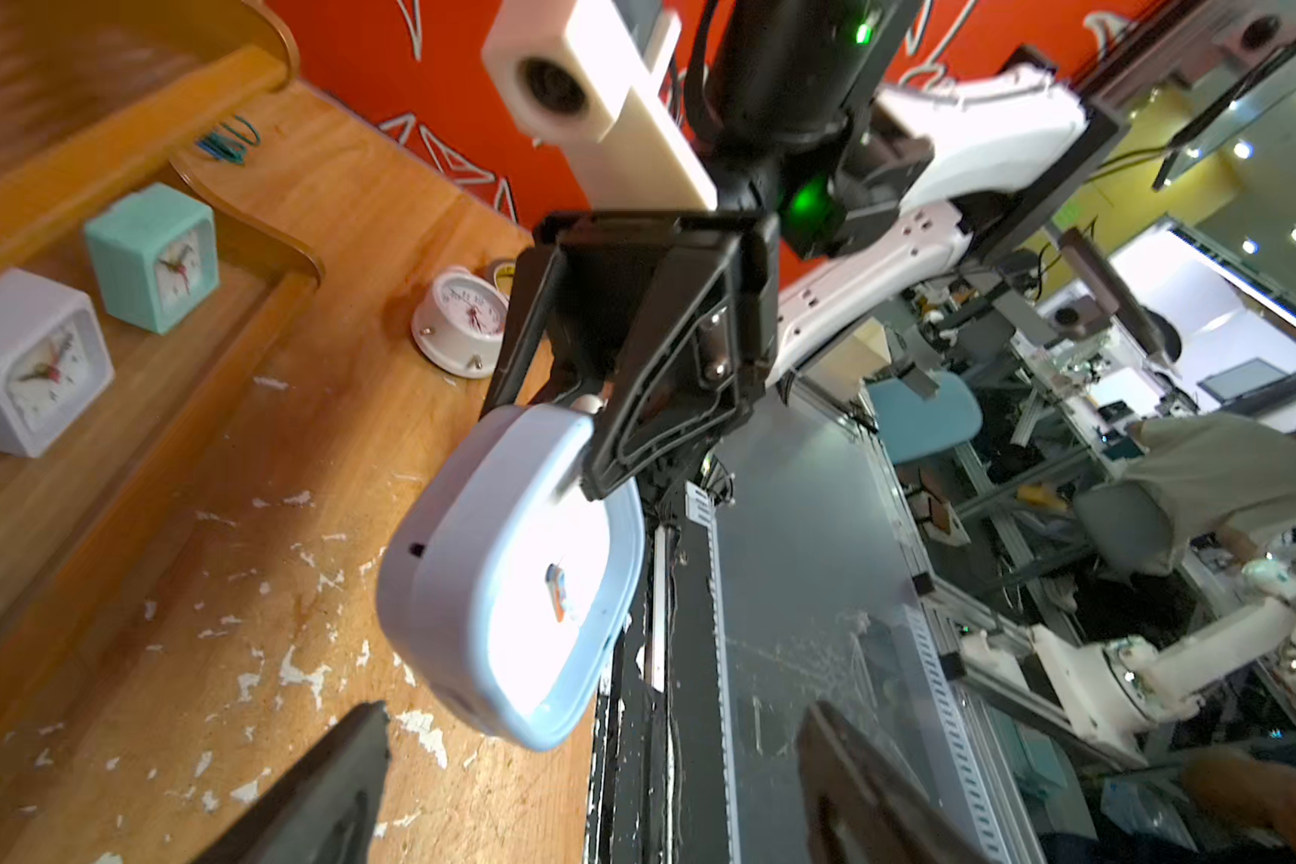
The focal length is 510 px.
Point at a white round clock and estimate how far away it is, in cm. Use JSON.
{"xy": [461, 315], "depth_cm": 44.3}
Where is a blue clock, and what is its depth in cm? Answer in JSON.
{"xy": [154, 237], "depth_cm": 28.1}
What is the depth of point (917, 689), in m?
0.583
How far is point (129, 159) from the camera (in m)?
0.206
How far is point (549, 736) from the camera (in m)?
0.177
